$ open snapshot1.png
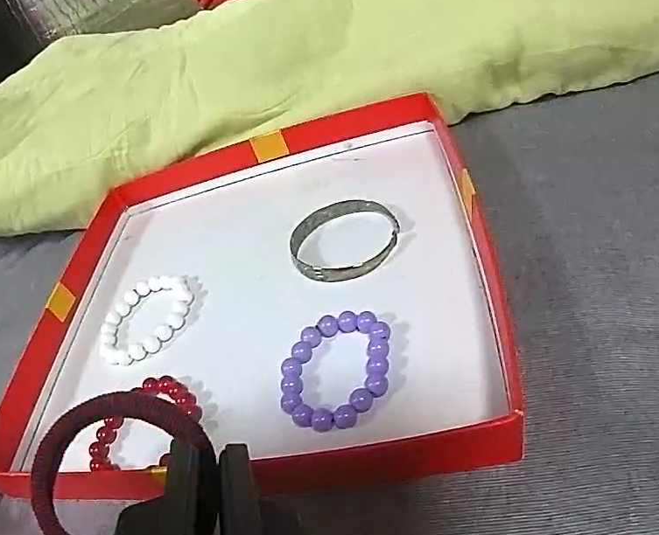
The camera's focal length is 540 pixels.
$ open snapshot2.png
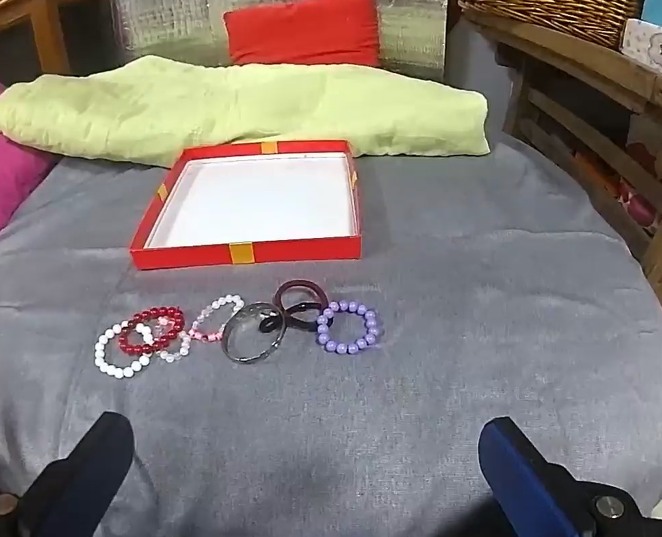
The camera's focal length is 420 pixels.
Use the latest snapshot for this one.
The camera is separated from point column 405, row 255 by 474 millimetres.
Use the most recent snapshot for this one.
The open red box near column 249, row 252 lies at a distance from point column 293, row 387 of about 171 millimetres.
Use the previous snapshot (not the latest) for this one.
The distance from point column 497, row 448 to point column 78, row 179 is 373 millimetres.
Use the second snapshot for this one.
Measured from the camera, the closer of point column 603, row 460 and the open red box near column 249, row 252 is point column 603, row 460.
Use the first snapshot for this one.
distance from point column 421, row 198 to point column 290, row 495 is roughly 188 millimetres
